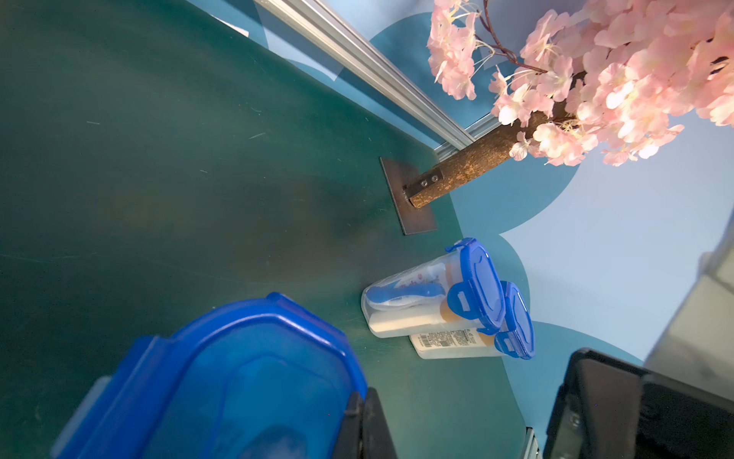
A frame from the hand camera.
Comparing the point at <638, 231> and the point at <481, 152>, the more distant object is the point at <638, 231>.
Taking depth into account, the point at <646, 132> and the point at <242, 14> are 45.4 centimetres apart.
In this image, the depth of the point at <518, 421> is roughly 56.8 centimetres.
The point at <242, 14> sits 28.5 centimetres from the camera.
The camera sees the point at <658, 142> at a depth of 28.2 centimetres.
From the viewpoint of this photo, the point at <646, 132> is 27.5 centimetres away.
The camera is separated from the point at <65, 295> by 14.3 centimetres.
